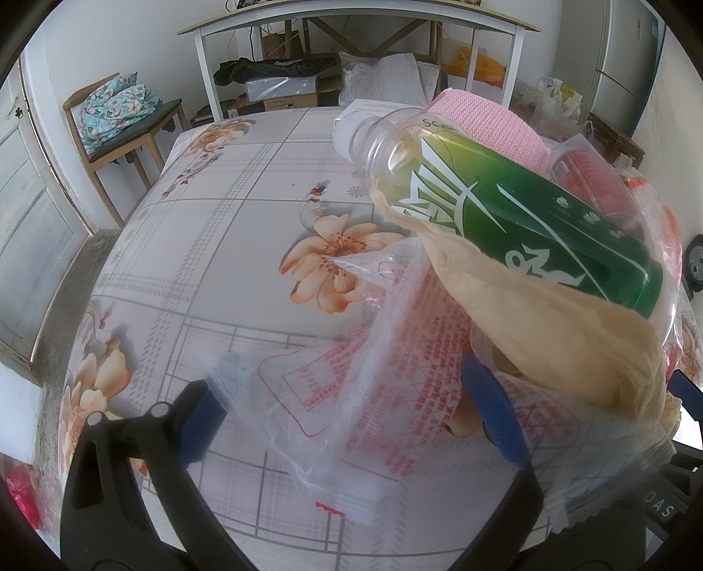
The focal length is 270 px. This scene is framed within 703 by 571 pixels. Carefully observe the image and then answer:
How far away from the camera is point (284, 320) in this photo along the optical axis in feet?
0.462

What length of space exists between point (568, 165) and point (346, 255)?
19.6 cm

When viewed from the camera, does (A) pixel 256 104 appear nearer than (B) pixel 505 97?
No

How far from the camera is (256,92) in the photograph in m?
0.920

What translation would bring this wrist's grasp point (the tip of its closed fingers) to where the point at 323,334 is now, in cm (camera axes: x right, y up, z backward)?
(-1.5, 0.9, -0.6)

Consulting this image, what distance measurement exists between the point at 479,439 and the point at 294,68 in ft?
4.410

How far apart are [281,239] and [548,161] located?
0.233 m

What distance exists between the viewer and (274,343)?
133mm

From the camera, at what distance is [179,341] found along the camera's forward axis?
12.9 centimetres

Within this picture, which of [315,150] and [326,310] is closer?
[326,310]

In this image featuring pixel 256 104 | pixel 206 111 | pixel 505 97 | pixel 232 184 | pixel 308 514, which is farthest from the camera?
pixel 206 111

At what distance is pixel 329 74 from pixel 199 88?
919mm

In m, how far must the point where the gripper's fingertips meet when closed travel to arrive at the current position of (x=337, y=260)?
0.061

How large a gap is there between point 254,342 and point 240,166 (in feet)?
0.605

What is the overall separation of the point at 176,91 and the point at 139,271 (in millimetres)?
1692

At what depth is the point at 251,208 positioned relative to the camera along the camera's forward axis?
193 millimetres

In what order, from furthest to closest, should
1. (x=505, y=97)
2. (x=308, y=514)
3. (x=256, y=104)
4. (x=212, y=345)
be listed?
1. (x=256, y=104)
2. (x=505, y=97)
3. (x=212, y=345)
4. (x=308, y=514)

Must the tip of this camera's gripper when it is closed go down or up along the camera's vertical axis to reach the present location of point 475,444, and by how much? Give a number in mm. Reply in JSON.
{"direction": "down", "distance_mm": 39}

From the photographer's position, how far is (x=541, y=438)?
0.094 m

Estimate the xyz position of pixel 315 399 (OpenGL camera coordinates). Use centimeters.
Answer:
(-1.6, -4.9, -10.9)

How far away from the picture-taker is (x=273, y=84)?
0.913 meters

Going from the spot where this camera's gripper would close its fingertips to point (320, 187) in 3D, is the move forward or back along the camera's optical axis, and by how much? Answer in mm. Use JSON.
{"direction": "forward", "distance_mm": 76}

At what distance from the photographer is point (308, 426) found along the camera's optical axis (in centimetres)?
10.0

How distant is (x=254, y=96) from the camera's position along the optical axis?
931 millimetres

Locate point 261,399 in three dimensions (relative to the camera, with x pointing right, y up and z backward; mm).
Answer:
(-41, -51, -110)

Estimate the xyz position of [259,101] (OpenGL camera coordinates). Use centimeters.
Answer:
(-41.8, 82.2, -95.7)
